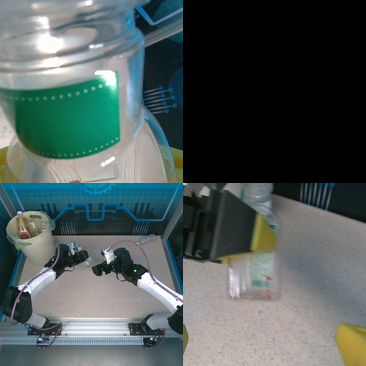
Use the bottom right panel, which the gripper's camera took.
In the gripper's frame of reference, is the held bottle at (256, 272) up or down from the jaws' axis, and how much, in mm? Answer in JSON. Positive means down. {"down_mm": -6}
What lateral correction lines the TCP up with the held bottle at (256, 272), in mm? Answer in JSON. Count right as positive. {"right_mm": -4}
